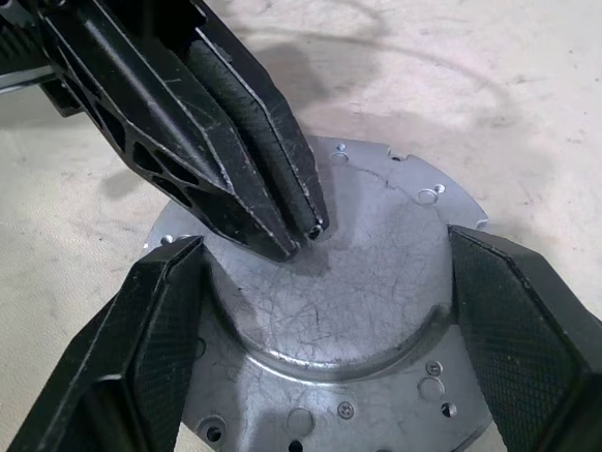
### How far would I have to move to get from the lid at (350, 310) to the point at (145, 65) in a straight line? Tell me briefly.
About 7.0 centimeters.

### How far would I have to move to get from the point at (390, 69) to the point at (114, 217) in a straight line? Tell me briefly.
About 13.9 centimeters.

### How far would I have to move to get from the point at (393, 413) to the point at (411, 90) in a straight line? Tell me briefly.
About 14.5 centimeters.

